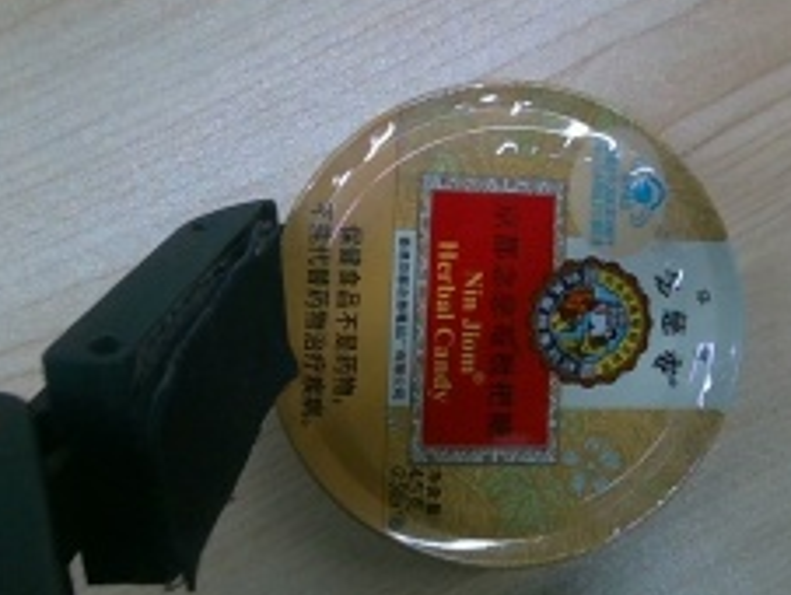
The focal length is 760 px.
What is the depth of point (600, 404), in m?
0.108
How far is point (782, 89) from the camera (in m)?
0.138
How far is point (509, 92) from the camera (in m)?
0.109
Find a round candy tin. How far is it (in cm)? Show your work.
Pixel: (516, 309)
Edge pixels: (506, 565), (517, 86)
Size in the image = √((517 - 506)² + (565 - 86)²) = 479 px
True size ≈ 6.7 cm
Distance = focal length × true size / size in the image = 760 × 6.7 / 479 = 10.6 cm
